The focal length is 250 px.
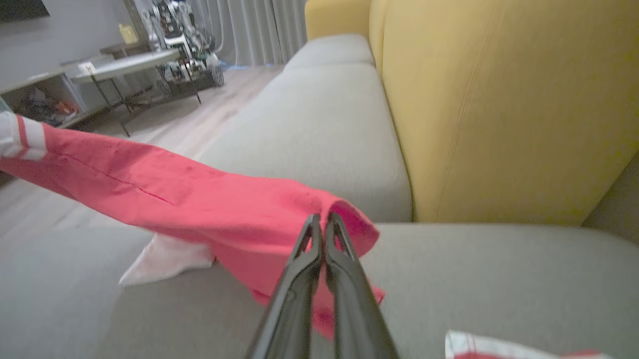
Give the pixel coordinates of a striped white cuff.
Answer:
(20, 137)

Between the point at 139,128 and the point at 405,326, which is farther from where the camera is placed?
the point at 139,128

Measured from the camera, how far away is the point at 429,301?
10.17 inches

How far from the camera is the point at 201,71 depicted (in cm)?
255.4

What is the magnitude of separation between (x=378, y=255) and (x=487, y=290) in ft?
0.403

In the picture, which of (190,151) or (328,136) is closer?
(328,136)

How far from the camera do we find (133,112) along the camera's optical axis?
2.204m

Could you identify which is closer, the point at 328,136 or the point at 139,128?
the point at 328,136

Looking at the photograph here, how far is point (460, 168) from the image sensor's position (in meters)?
0.403

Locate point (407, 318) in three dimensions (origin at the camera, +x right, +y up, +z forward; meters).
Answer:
(0.088, -0.120, 0.246)

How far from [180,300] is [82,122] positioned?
9.431 ft

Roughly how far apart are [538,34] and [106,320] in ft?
2.003

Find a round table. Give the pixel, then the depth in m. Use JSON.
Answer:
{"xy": [125, 63], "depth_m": 1.740}

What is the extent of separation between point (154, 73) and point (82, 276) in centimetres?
328.9

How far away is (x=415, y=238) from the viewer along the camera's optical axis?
0.337m

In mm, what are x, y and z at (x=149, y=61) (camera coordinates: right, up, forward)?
(-1195, 975, 1689)

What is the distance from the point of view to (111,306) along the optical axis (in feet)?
0.977

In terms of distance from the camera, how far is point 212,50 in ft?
10.406

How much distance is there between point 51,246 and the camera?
1.384 feet
